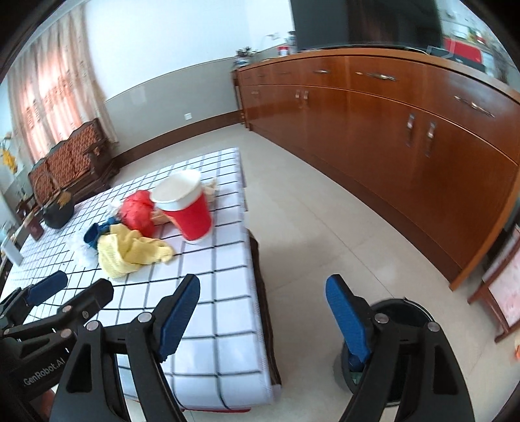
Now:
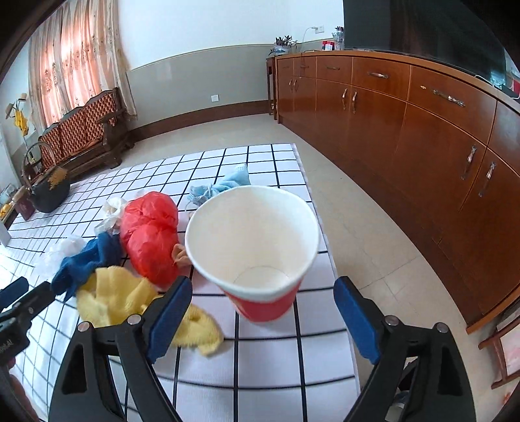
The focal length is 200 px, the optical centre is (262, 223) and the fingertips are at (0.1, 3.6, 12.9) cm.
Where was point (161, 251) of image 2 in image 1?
[144, 215]
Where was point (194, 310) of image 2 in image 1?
[161, 242]
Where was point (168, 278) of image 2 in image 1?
[150, 231]
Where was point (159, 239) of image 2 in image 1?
[143, 209]
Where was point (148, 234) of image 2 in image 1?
[137, 206]
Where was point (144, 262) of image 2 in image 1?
[135, 222]
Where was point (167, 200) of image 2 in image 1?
[148, 192]
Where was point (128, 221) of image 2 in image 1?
[126, 207]
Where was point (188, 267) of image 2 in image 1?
[161, 225]
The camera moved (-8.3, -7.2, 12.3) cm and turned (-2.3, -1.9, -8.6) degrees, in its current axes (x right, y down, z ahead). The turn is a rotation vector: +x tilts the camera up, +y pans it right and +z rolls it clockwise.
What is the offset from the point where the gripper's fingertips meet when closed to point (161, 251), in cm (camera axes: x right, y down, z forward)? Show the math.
Match in image 1: (144, 215)
Lens distortion: too large to triangulate
Estimated depth: about 14.3 cm
Right of the camera: about -8.0 cm
Down from the camera: about 2.2 cm
From the fingertips = (right, down, depth) - fingertips = (-8.0, 2.2, 14.3) - (0.1, 3.6, 12.9) = (-8.1, -1.4, 1.4) cm
Between the fingers? no
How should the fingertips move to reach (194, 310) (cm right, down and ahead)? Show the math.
Match in image 1: (161, 242)
Lens distortion: too large to triangulate
Estimated depth: about 13.6 cm
Right of the camera: about -5.2 cm
Down from the camera: about 6.6 cm
From the fingertips = (right, down, depth) - fingertips = (-5.2, 6.6, 13.6) - (0.1, 3.6, 12.9) = (-5.3, 3.0, 0.7) cm
Between the fingers? no
